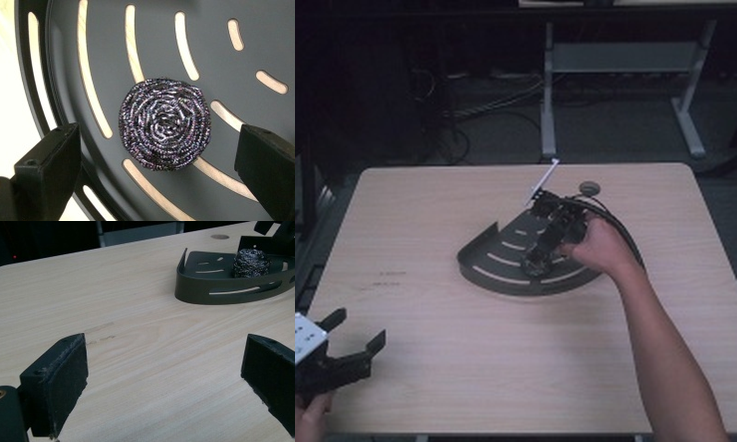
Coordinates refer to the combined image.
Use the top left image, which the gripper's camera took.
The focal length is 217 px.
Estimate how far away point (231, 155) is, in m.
0.159
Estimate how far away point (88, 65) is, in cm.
17.5
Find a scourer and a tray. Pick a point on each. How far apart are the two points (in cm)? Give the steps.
Scourer: pixel (164, 123), depth ≈ 12.9 cm
Tray: pixel (276, 45), depth ≈ 16.0 cm
Gap in the image plane ≈ 10.5 cm
Depth gap = 16.0 − 12.9 = 3.1 cm
Total distance = √(gap in the image plane² + depth gap²) = √(10.5² + 3.1²) = 10.9 cm
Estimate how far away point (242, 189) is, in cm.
15.7
